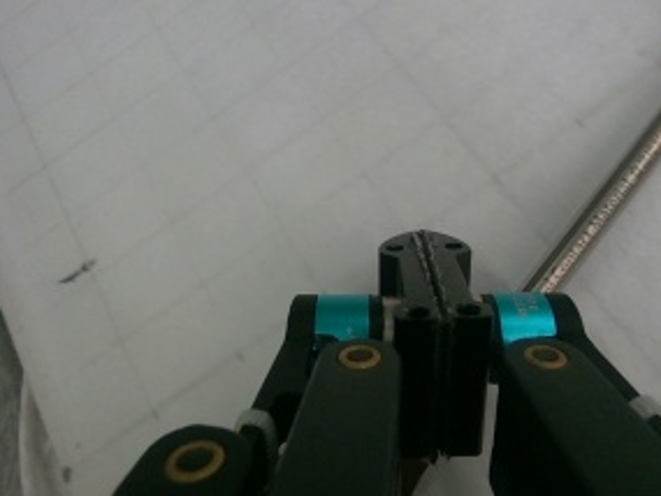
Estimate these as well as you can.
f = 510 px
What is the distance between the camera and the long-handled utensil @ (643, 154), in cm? 10.6
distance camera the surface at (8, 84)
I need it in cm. 16.4
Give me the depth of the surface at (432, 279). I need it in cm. 8.4
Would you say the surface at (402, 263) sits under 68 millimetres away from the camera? no
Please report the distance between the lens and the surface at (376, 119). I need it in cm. 12.7
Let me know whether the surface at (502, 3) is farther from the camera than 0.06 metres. yes
